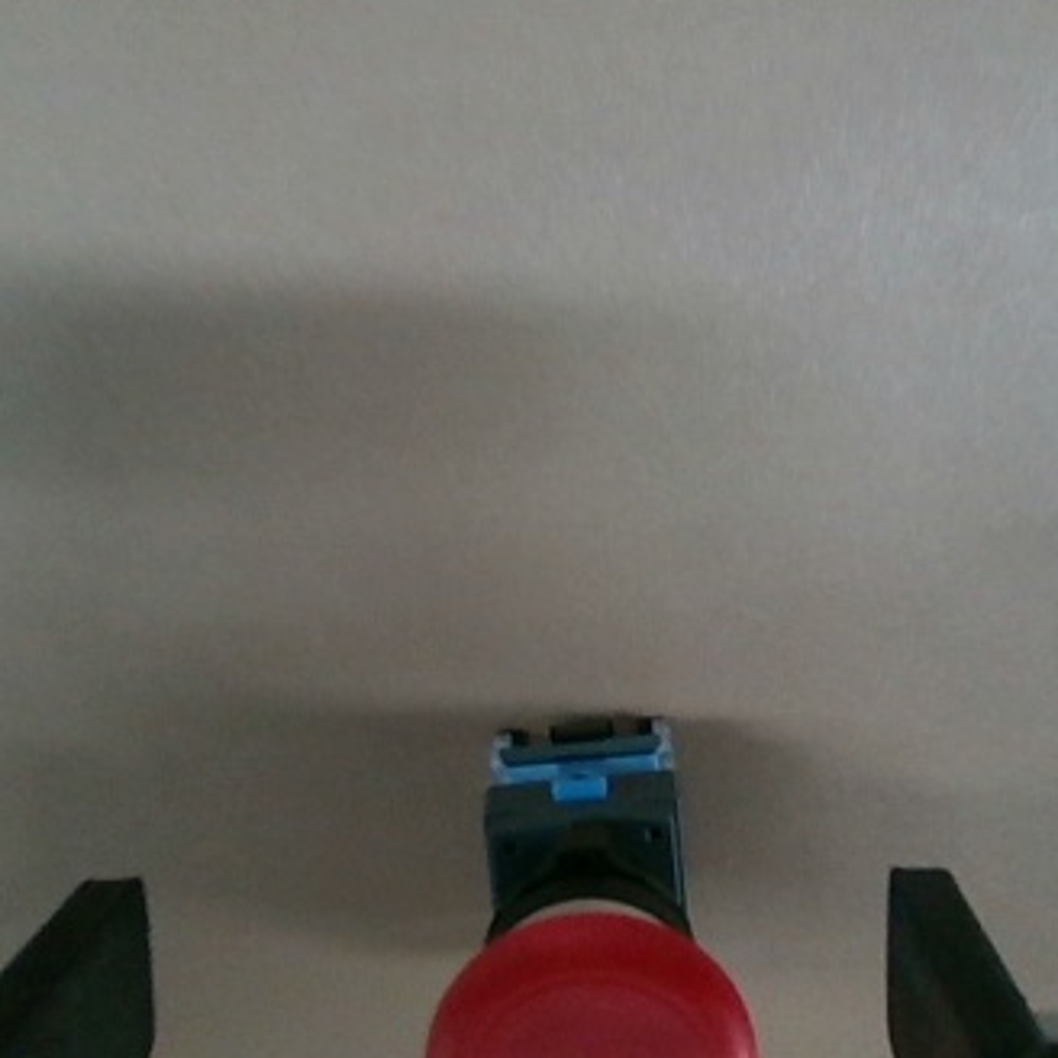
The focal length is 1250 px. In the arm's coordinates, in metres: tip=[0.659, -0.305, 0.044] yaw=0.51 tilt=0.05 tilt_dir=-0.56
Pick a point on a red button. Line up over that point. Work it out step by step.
Red button: at (588, 1046)
Going straight down, the gripper lands at: (525, 902)
Error right in the picture ≈ 0.008 m
Error up in the picture ≈ -0.009 m
Picture right, in the arm's axes = (cos(yaw), sin(yaw)) = (cos(0.51), sin(0.51)) = (0.873, 0.488)
Picture up, in the arm's axes = (-sin(yaw), cos(yaw)) = (-0.488, 0.873)
Move = error right × picture right + error up × picture up = 0.008 × (0.873, 0.488) + (-0.009) × (-0.488, 0.873) = (0.011, -0.004) m
Target = tip + move = (0.659, -0.305) + (0.011, -0.004) = (0.670, -0.309) m
Distance to move = √(0.011² + (-0.004)²) = 0.012 m
Lined up before moving (within 0.02 m)? 0.012 < 0.02, so yes
